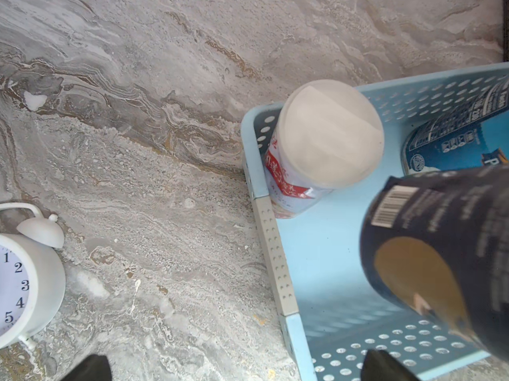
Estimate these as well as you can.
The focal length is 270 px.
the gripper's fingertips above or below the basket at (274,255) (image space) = below
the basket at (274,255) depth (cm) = 19
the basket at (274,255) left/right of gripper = right
